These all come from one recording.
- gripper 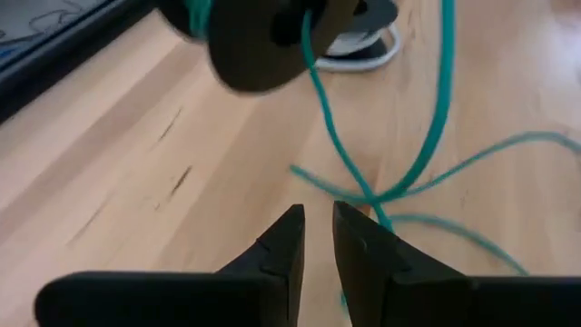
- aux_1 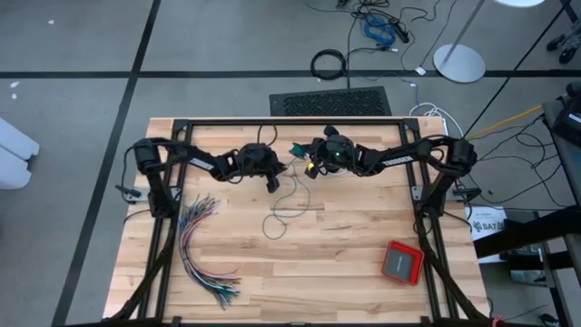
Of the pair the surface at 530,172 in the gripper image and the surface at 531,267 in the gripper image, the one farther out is the surface at 530,172 in the gripper image.
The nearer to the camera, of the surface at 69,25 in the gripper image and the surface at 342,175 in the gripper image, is the surface at 342,175 in the gripper image.
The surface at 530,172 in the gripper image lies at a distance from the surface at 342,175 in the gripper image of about 110mm.
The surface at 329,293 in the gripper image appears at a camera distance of 129mm.
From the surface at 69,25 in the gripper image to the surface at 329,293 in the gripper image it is 259mm.
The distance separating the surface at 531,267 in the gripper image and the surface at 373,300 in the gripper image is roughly 118mm.
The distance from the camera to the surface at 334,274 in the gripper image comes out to 134mm.
